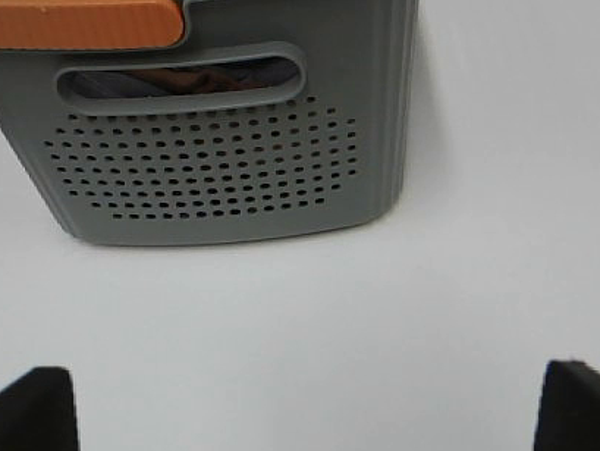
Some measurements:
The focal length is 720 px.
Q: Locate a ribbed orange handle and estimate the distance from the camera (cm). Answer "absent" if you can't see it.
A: column 31, row 15, 32.6 cm
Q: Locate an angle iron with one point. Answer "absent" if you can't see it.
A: absent
